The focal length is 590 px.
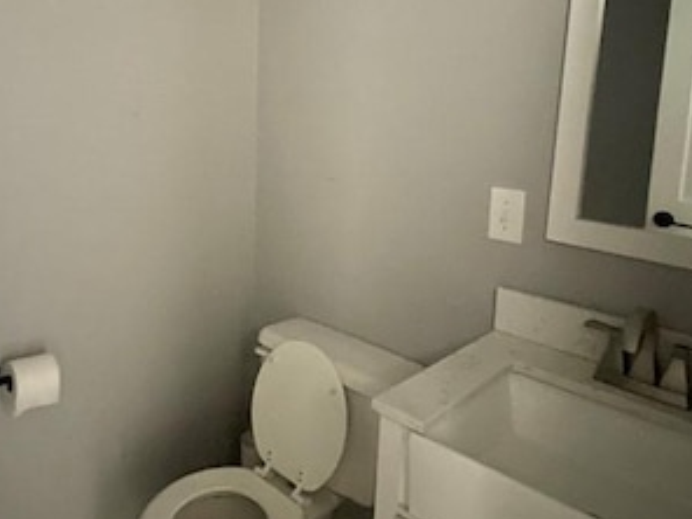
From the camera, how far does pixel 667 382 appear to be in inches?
50.7

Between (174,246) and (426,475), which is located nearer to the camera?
(426,475)

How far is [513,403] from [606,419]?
0.18m

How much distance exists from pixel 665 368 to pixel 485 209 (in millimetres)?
478

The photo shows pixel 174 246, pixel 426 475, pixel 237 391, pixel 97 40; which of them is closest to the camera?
pixel 426 475

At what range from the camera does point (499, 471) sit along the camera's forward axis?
108 centimetres

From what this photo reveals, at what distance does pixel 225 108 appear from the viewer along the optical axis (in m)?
1.75

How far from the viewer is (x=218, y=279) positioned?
1.90 meters

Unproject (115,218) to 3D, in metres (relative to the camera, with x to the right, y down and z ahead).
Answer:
(-0.64, -0.12, 1.55)

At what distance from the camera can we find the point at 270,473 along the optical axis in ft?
5.57

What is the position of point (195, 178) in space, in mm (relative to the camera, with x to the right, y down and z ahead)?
(-468, -250, 1721)

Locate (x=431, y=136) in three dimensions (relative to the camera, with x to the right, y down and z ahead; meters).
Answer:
(0.20, -0.32, 1.53)

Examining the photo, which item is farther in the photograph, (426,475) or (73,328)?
(73,328)

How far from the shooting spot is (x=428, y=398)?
1223 mm

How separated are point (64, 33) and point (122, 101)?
0.23 m

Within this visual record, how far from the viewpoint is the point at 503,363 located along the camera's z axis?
1384 millimetres

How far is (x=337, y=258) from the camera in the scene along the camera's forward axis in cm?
179

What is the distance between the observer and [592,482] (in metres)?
1.27

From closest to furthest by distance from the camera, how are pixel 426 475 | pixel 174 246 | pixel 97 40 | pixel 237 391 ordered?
pixel 426 475 → pixel 97 40 → pixel 174 246 → pixel 237 391

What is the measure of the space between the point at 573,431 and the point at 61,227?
1.25 m

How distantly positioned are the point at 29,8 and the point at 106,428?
1171 millimetres

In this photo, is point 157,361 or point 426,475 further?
point 157,361

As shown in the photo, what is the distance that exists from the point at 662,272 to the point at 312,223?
902 millimetres
